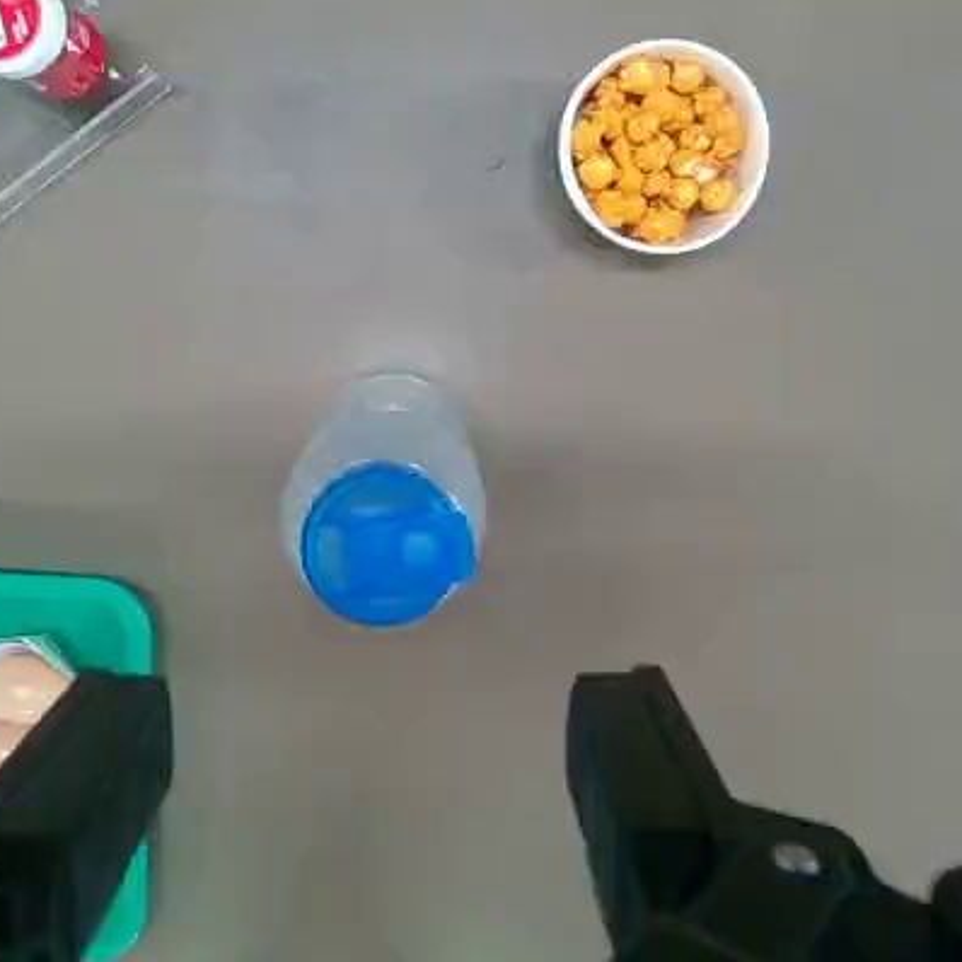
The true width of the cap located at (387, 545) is 6.3 centimetres.
